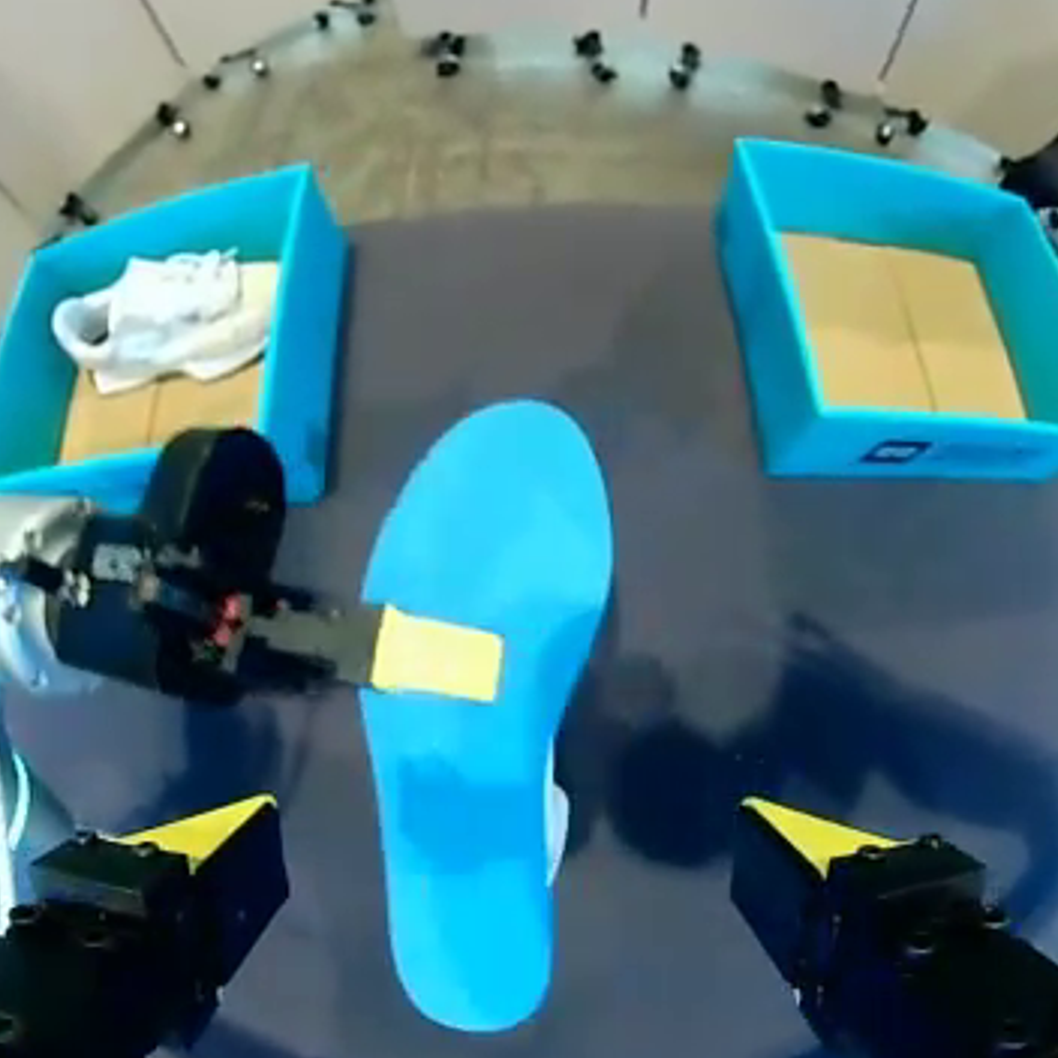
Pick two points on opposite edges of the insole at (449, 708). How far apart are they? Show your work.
Physical span ≈ 6.8 cm
Endpoints: (362, 695), (558, 725)
Apparent span = √((558 − 362)² + (725 − 695)²) = 198 px
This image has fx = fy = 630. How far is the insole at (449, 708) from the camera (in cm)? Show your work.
Depth = focal length × physical span / apparent span = 630 × 6.8 / 198 = 21.6 cm
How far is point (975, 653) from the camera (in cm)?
50.0
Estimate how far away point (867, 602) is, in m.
0.518
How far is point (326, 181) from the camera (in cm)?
159.0
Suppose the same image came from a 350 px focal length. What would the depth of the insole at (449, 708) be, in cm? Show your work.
Depth = focal length × physical span / apparent span = 350 × 6.8 / 198 = 12.0 cm
